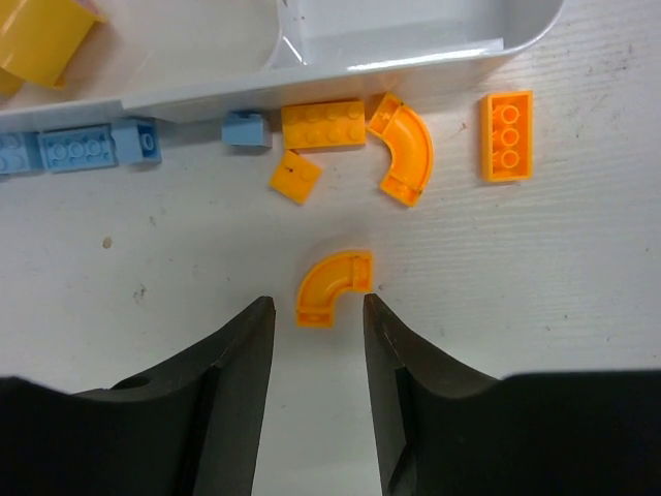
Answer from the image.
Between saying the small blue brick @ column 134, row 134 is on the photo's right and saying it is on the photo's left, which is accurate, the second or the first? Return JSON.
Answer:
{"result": "the second"}
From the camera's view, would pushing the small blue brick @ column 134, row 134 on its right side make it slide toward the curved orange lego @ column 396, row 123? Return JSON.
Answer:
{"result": "no"}
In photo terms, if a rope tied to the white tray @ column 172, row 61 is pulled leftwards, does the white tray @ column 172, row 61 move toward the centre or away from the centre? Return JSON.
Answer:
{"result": "away from the centre"}
